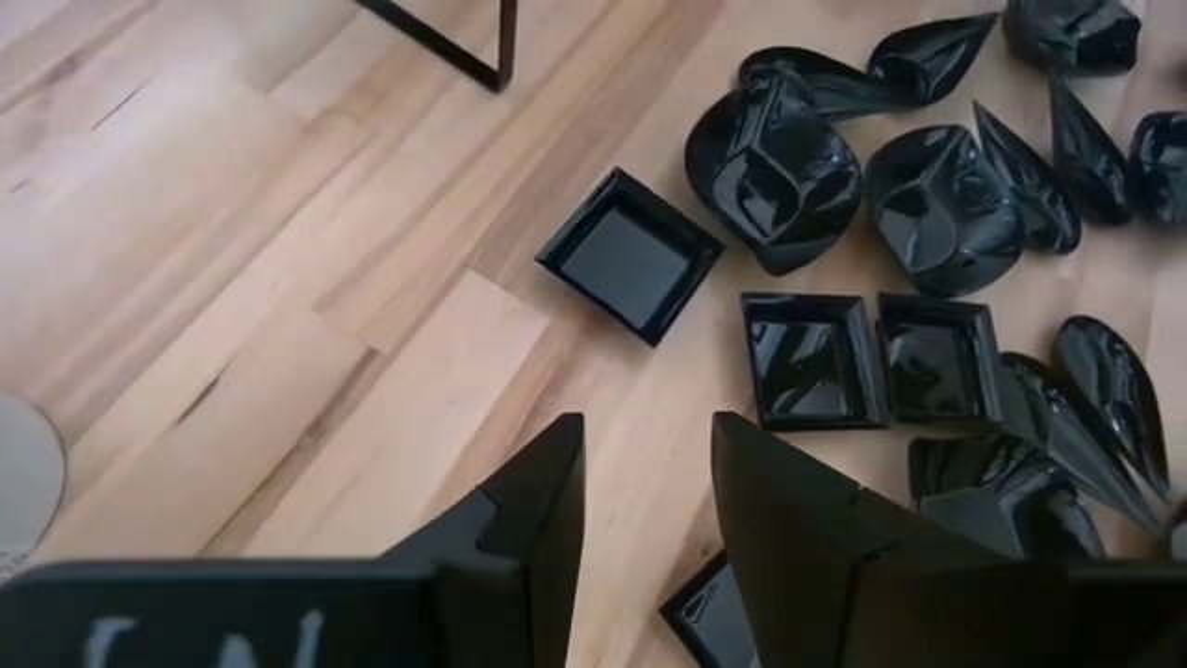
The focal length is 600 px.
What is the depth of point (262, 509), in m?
0.21
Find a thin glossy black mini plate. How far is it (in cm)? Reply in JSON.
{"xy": [633, 253], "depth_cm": 26.8}
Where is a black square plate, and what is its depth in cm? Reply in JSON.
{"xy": [933, 331], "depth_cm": 28.6}
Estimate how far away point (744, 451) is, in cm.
8.7
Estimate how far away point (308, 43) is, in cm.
27.7
